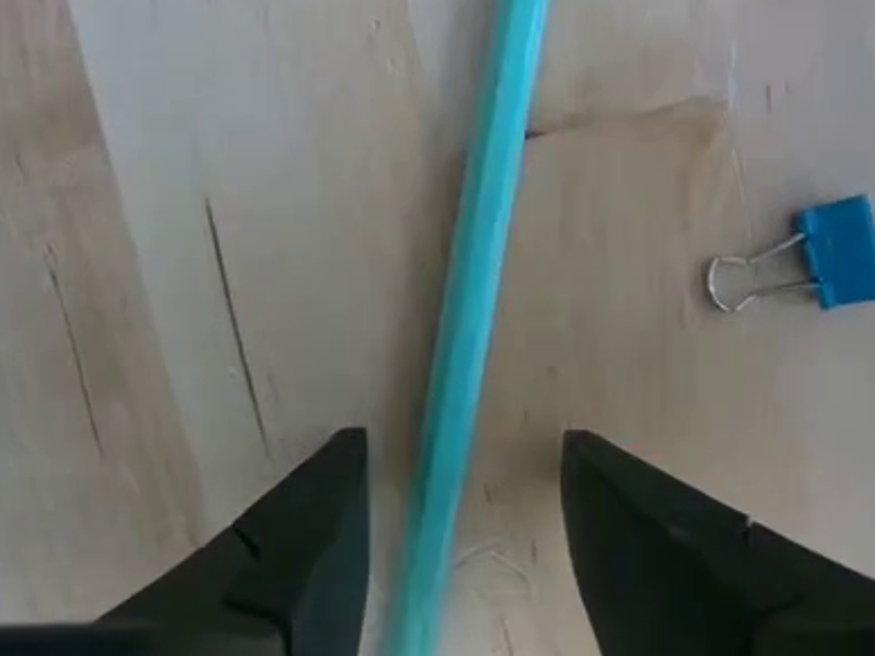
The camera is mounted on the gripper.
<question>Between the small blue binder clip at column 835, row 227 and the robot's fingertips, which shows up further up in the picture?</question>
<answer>the small blue binder clip at column 835, row 227</answer>
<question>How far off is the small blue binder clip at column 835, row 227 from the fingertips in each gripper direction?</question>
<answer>4.9 cm to the right, 3.4 cm up and 0.7 cm forward</answer>
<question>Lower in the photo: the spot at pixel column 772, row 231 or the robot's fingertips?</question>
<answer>the robot's fingertips</answer>
